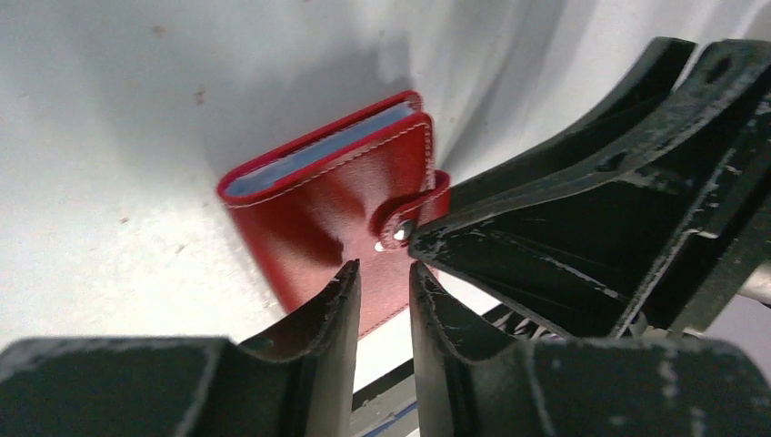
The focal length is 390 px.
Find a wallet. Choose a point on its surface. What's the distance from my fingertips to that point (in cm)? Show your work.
Where the fingertips would meet: pixel (384, 269), depth ≈ 14.9 cm
Wallet: pixel (327, 200), depth ≈ 13.9 cm
Forward = object depth − fingertip depth = 13.9 − 14.9 = -1.0 cm
Right of the fingertips ≈ -2.0 cm
Down from the fingertips ≈ -2.5 cm
Straight-line distance = √(forward² + right² + down²) = √((-1.0)² + (-2.0)² + (-2.5)²) = 3.4 cm
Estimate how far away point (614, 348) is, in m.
0.03
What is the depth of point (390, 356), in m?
0.27
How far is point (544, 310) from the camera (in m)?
0.15
